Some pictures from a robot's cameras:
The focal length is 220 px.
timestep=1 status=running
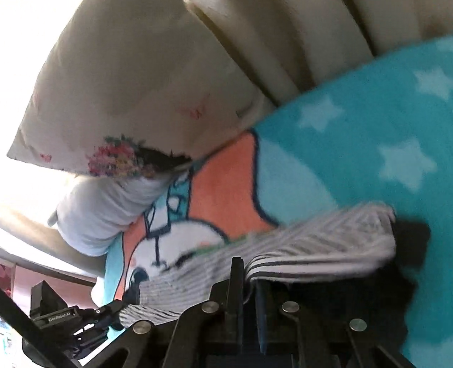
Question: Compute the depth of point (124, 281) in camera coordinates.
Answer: approx. 43.7 cm

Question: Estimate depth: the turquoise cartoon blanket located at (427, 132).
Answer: approx. 13.8 cm

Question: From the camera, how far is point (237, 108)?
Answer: approx. 28.2 cm

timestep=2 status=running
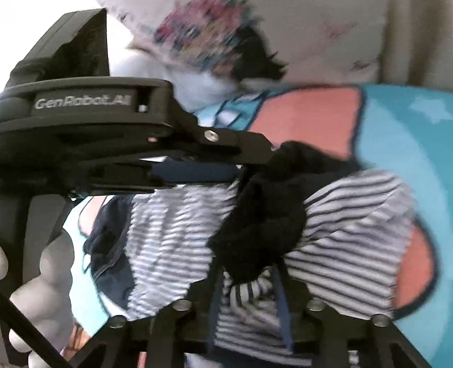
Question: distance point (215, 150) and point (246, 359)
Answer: approx. 13.5 cm

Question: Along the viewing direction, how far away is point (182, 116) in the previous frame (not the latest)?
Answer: approx. 24.4 cm

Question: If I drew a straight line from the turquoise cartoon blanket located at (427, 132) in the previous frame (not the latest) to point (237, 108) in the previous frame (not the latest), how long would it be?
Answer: approx. 23.1 cm

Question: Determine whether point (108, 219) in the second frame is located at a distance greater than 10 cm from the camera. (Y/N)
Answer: Y

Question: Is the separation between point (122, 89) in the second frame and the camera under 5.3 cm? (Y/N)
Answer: N

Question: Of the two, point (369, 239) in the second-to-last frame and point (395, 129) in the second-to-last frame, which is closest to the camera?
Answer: point (369, 239) in the second-to-last frame

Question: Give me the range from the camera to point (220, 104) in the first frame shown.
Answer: approx. 25.7 cm

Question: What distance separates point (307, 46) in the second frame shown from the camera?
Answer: approx. 18.8 cm

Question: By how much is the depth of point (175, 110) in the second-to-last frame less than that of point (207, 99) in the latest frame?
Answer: 9.5 cm

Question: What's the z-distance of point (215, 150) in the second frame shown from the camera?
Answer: approx. 11.4 cm

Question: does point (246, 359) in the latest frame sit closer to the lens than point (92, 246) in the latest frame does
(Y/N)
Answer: Y

